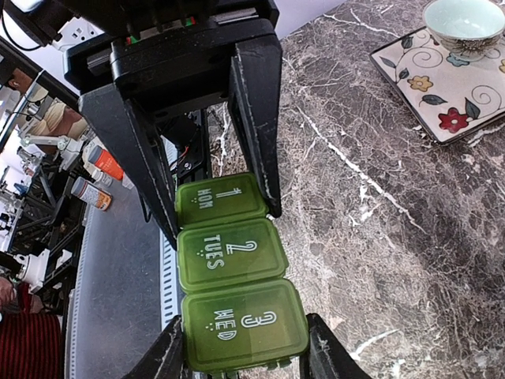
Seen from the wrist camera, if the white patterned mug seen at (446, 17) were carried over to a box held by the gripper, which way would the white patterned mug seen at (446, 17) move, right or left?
left

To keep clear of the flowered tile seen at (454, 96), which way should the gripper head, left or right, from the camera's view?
left

